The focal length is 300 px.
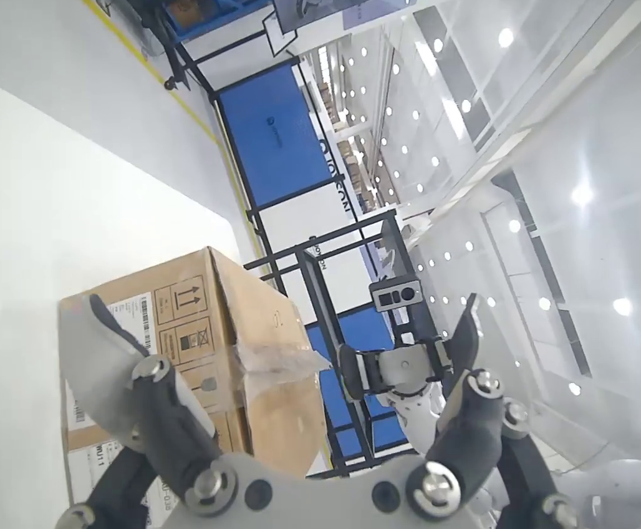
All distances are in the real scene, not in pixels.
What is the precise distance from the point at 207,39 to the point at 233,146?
39.62 inches

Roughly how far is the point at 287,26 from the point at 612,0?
11.501 ft

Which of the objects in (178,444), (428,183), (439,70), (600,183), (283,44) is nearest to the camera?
(178,444)

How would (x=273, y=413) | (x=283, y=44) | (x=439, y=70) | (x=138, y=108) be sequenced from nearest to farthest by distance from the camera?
(x=273, y=413), (x=138, y=108), (x=283, y=44), (x=439, y=70)

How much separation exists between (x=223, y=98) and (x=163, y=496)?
4109mm

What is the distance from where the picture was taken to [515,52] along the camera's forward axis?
12.693 ft

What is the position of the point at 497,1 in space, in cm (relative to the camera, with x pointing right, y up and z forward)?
(224.0, 334.4, 370.2)

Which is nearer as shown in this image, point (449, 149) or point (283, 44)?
point (283, 44)

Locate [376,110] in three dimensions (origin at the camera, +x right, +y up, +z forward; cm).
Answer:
(103.8, 283.6, 560.6)

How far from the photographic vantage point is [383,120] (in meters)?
5.710

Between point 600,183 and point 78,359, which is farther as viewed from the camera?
point 600,183

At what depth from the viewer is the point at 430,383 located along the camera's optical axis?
39.6cm

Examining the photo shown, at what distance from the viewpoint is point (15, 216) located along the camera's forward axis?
25.7 cm

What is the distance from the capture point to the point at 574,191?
4.075m

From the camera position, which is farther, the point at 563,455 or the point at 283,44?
the point at 563,455

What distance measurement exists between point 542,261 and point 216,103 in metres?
5.156

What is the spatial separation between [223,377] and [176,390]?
0.161 meters

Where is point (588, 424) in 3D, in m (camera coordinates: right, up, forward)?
(4.273, -2.520, 4.269)

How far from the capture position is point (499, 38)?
12.928ft

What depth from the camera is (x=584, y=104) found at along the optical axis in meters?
3.775

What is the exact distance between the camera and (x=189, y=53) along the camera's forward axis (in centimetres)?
303.1

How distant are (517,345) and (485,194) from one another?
2752 millimetres

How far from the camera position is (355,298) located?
3.181 meters
